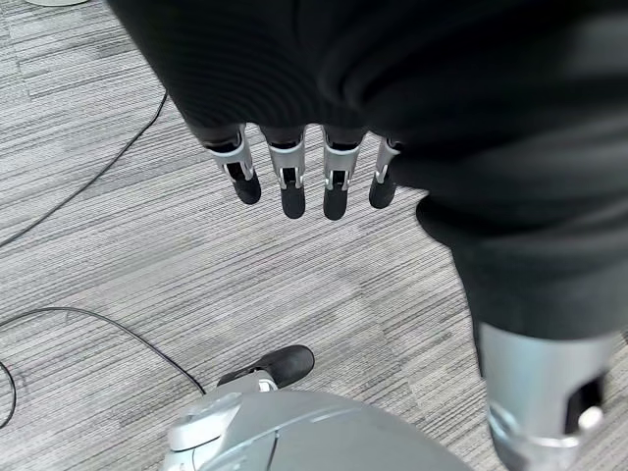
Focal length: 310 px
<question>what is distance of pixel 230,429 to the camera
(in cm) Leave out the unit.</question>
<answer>24.4</answer>
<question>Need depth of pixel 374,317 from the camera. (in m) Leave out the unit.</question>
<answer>0.630</answer>
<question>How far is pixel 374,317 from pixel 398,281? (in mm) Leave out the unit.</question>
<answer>97</answer>
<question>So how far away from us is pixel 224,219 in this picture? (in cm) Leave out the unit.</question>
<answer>64.1</answer>
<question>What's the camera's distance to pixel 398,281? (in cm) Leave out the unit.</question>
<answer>65.9</answer>
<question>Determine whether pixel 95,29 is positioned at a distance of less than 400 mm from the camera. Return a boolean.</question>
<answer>false</answer>
